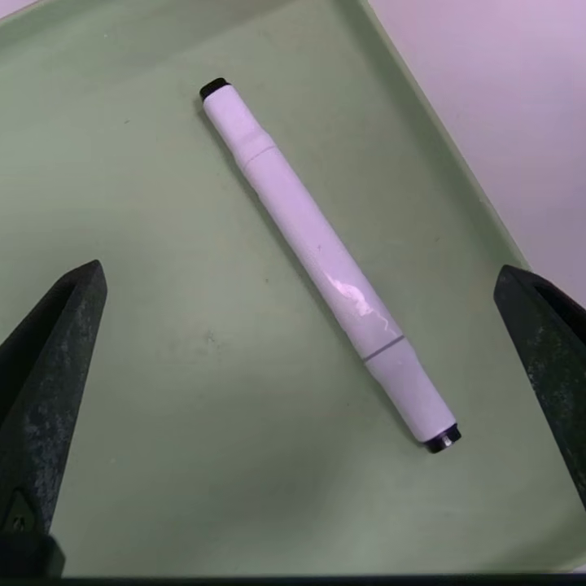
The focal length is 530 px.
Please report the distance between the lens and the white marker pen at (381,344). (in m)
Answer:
It's 0.170 meters away.
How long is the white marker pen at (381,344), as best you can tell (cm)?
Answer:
Probably 15.1 centimeters.
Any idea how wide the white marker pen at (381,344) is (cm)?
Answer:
It's about 1.5 centimeters across.
